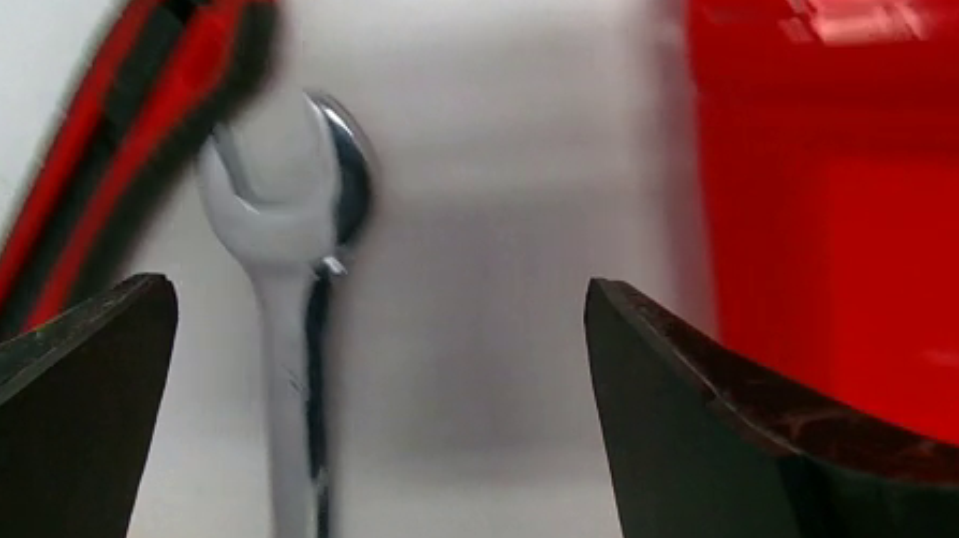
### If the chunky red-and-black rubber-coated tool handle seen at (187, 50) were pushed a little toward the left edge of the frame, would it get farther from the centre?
yes

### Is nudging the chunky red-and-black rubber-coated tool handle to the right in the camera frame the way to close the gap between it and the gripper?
yes

